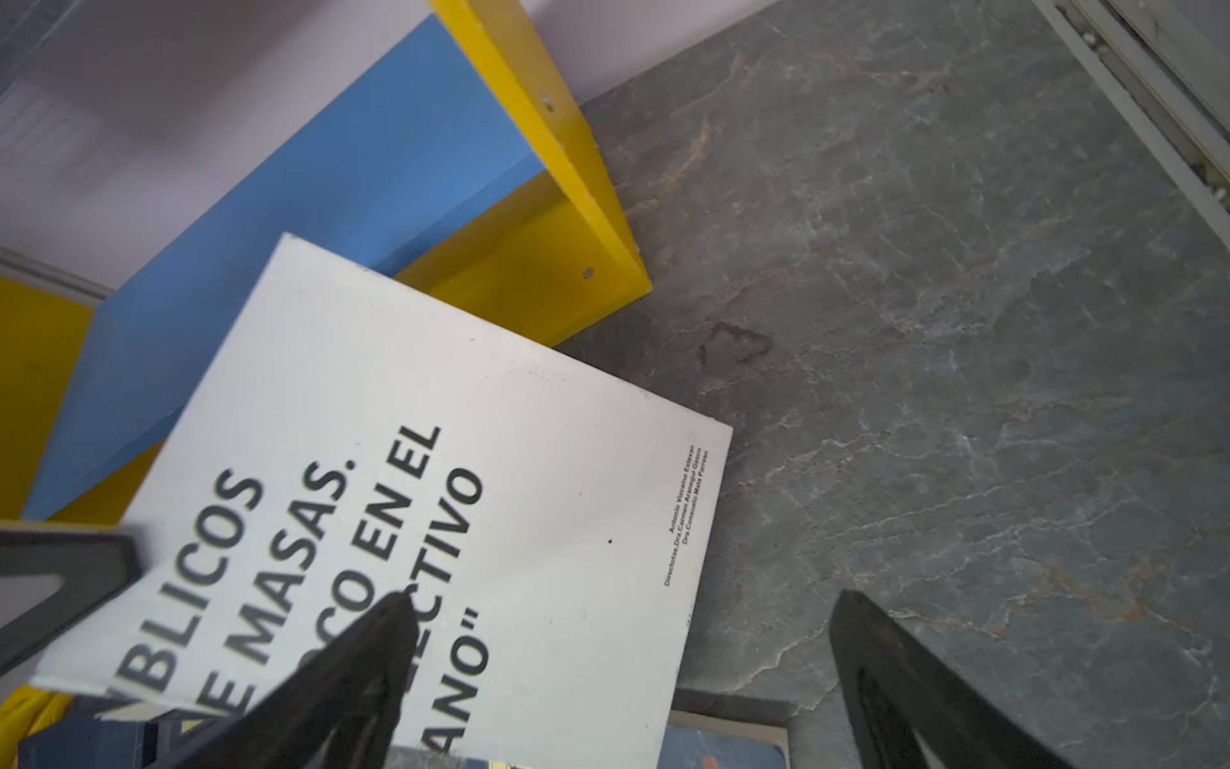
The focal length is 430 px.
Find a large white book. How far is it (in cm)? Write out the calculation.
Location: (391, 446)
Opposite edges: (157, 459), (697, 584)
Span in pixels = sqrt((697 - 157)^2 + (584 - 459)^2) = 554 px
Physical span ≈ 21.5 cm
Distance = focal length * physical span / span in pixels = 430 * 21.5 / 554 = 16.7 cm
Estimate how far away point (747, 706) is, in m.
0.222
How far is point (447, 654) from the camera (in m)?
0.169
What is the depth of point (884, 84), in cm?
31.0
